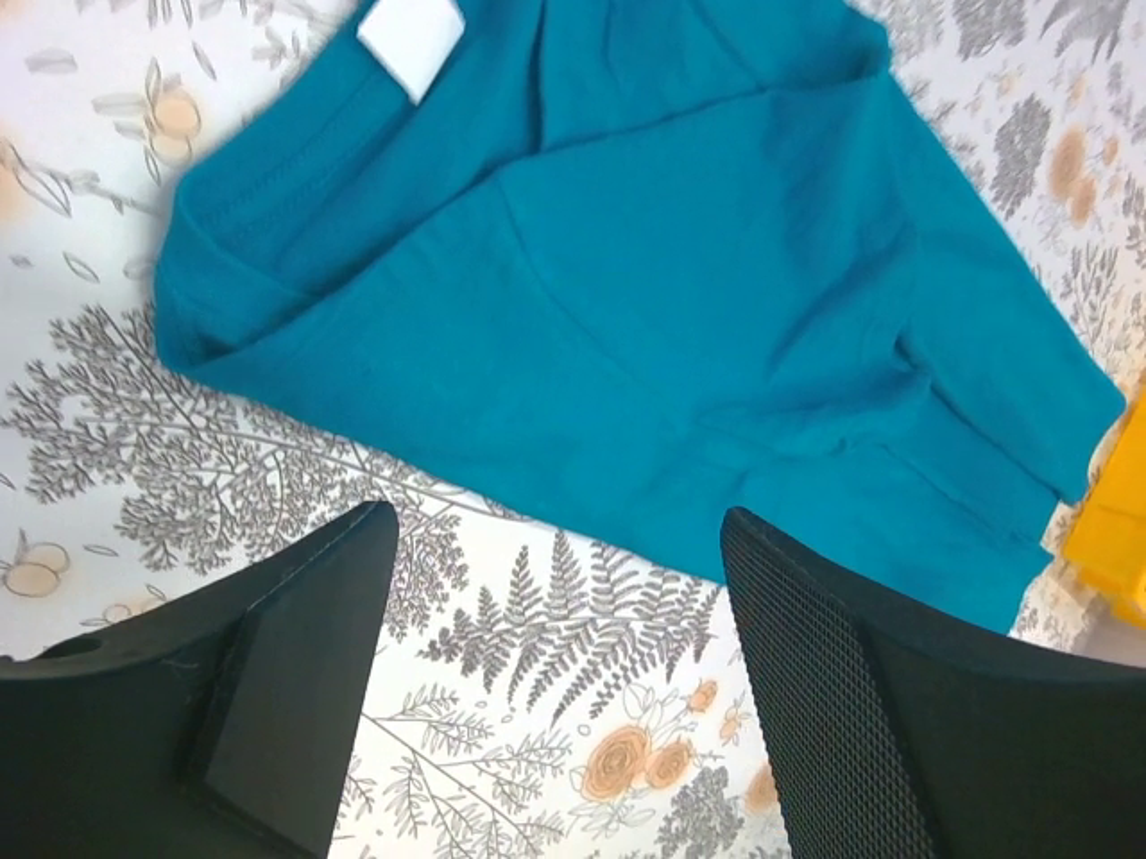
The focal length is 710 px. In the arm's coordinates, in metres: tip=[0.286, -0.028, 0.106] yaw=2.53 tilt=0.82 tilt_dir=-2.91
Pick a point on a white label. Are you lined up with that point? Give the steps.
White label: pixel (412, 36)
Spot straight below the gripper: (403, 433)
Offset right in the image ≈ 0.009 m
Offset up in the image ≈ 0.107 m
Image right, in the arm's axes = (cos(yaw), sin(yaw)) = (cos(2.53), sin(2.53)) = (-0.819, 0.574)
Image up, in the arm's axes = (-sin(yaw), cos(yaw)) = (-0.574, -0.819)
Move = offset right * image right + offset up * image up = 0.009 * (-0.819, 0.574) + 0.107 * (-0.574, -0.819) = (-0.069, -0.082) m
Target = tip + move = (0.286, -0.028) + (-0.069, -0.082) = (0.217, -0.110) m
Length of the move = sqrt((-0.069)^2 + (-0.082)^2) = 0.107 m
Lined up (within 0.02 m)? 0.107 >= 0.02, so no
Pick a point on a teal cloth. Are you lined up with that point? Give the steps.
Teal cloth: pixel (667, 272)
Spot straight below the gripper: (403, 433)
Offset right in the image ≈ 0.104 m
Offset up in the image ≈ 0.042 m
Image right, in the arm's axes = (cos(yaw), sin(yaw)) = (cos(2.53), sin(2.53)) = (-0.819, 0.574)
Image up, in the arm's axes = (-sin(yaw), cos(yaw)) = (-0.574, -0.819)
Move = offset right * image right + offset up * image up = 0.104 * (-0.819, 0.574) + 0.042 * (-0.574, -0.819) = (-0.109, 0.025) m
Target = tip + move = (0.286, -0.028) + (-0.109, 0.025) = (0.177, -0.003) m
Length of the move = sqrt((-0.109)^2 + 0.025^2) = 0.112 m
Lined up (within 0.02 m)? 0.112 >= 0.02, so no
